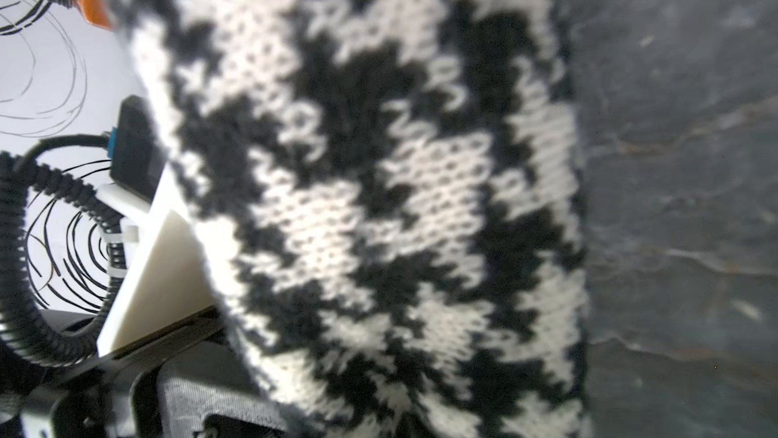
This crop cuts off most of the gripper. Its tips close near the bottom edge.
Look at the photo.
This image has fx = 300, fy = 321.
Before approaching the cloth at (291, 90), the arm must first move 1.0cm left and 8.8cm up.
The cloth at (291, 90) appears at a camera distance of 4.4cm.
